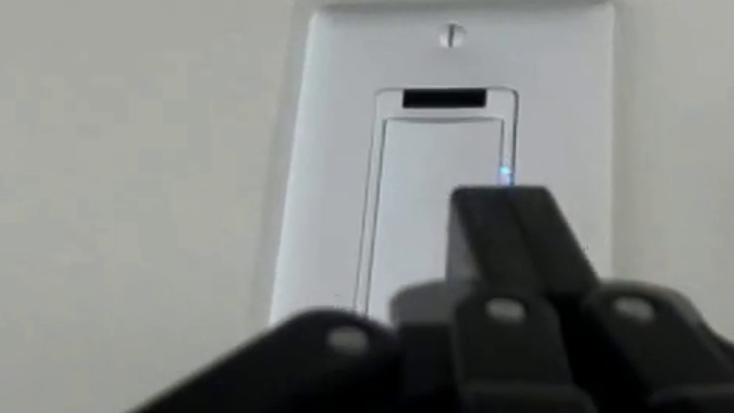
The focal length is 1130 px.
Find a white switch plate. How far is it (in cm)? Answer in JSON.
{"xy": [513, 49], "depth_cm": 27.3}
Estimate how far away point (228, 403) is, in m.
0.109
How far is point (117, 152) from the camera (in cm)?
29.0
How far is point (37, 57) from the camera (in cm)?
30.9
